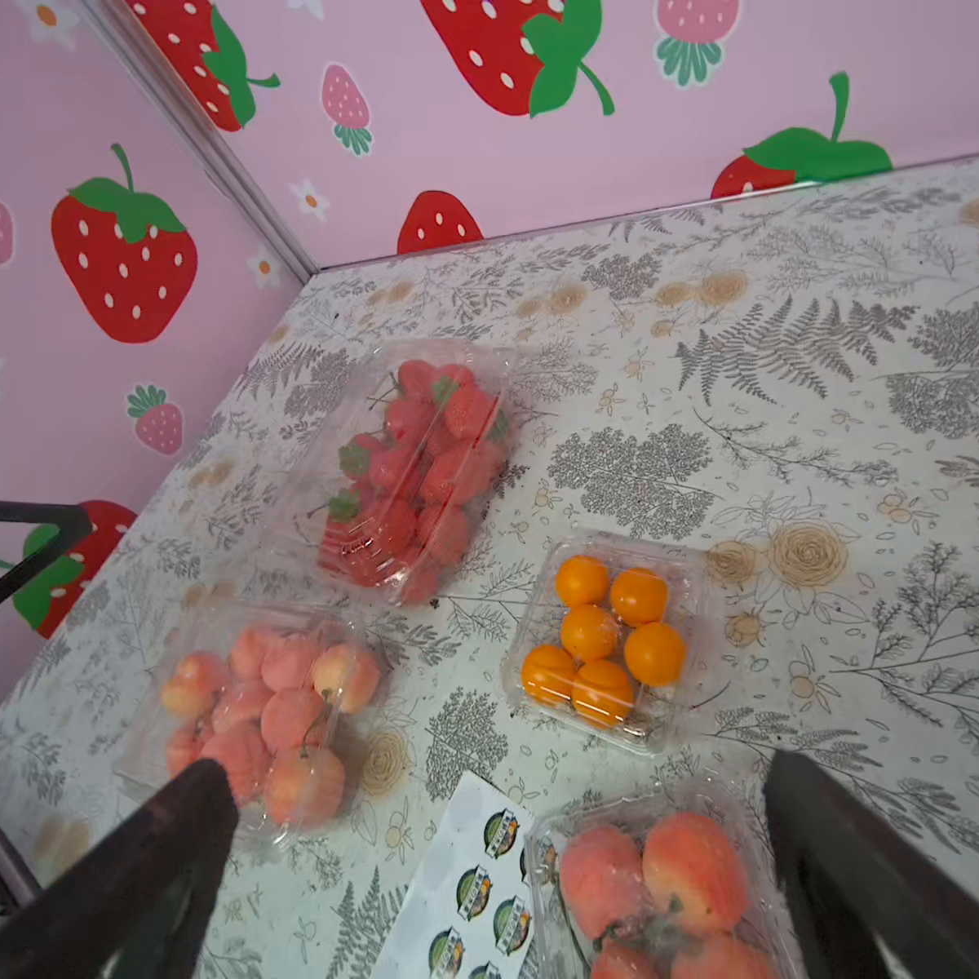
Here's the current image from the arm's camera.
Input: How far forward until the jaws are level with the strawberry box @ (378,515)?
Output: 285 mm
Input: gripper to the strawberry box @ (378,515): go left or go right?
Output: left
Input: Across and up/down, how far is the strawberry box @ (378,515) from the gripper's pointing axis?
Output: 89 mm left and 113 mm down
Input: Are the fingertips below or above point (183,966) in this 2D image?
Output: above
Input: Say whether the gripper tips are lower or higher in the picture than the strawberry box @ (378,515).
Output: lower
